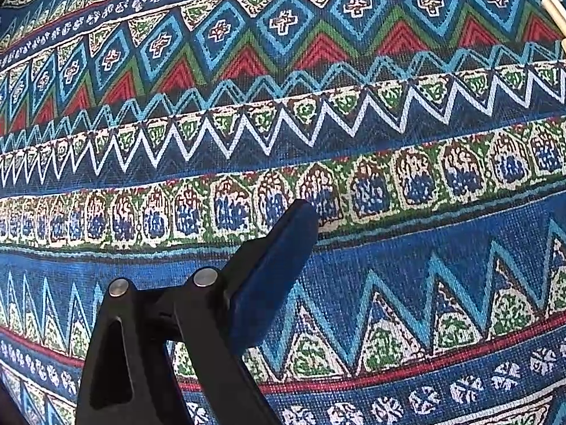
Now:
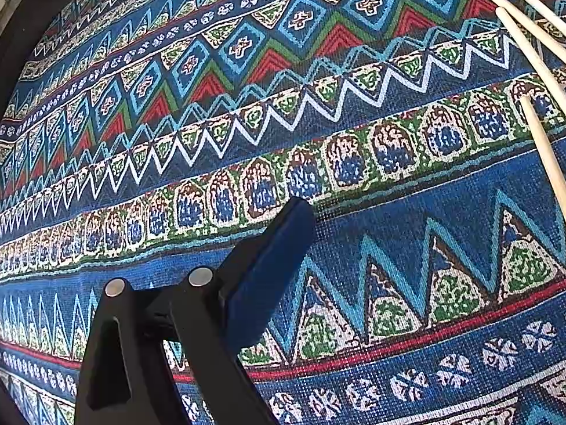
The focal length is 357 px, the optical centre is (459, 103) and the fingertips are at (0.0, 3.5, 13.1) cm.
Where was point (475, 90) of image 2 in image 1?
[536, 121]
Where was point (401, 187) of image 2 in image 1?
[468, 210]
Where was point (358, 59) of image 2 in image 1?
[423, 66]
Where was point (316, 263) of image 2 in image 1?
[383, 279]
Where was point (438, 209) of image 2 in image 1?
[501, 233]
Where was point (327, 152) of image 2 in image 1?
[396, 168]
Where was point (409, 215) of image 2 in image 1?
[475, 237]
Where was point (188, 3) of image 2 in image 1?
out of view
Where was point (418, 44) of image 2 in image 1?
[483, 62]
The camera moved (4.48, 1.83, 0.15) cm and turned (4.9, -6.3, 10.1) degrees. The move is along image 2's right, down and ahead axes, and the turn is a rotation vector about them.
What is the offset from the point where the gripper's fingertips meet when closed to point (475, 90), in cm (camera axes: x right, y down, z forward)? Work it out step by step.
In image 1: (536, 121)
Lens distortion: small
With the camera's turn undone = (536, 121) rotated by (-4.9, 6.3, -10.1) degrees = (584, 135)
Parallax in x = 584 - 475 = 109 px
Pixels from centre = 584 - 459 = 125 px
Depth = (focal length × move right - pixels from centre × move ahead) / parallax = (357 × 4.48 - 125 × 0.15) / 109 = (1599.36 - 18.75) / 109 = 1580.61 / 109 = 14.5 cm
Right of the camera = (x - centre x) × depth / focal length = (475 - 459) × 14.5 / 357 = 0.6 cm
Down from the camera = (y - centre y) × depth / focal length = (90 - 103) × 14.5 / 357 = -0.5 cm
From the fingertips = (right, down, depth) - fingertips = (0.6, -0.5, 14.5) - (0.0, 3.5, 13.1) = (0.6, -4.0, 1.4) cm
If I closed now, would that point be between the fingertips? no
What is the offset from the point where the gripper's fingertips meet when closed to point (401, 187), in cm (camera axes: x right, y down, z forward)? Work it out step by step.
In image 1: (468, 210)
Lens distortion: small
With the camera's turn undone = (468, 210) rotated by (-4.9, 6.3, -10.1) degrees = (531, 239)
Parallax in x = 531 - 401 = 130 px
Pixels from centre = 531 - 459 = 72 px
Depth = (focal length × move right - pixels from centre × move ahead) / parallax = (357 × 4.48 - 72 × 0.15) / 130 = (1599.36 - 10.8) / 130 = 1588.56 / 130 = 12.2 cm
Right of the camera = (x - centre x) × depth / focal length = (401 - 459) × 12.2 / 357 = -2.0 cm
Down from the camera = (y - centre y) × depth / focal length = (187 - 103) × 12.2 / 357 = 2.9 cm
From the fingertips = (right, down, depth) - fingertips = (-2.0, 2.9, 12.2) - (0.0, 3.5, 13.1) = (-2.0, -0.6, -0.9) cm
If I closed now, would that point be between the fingertips? maybe
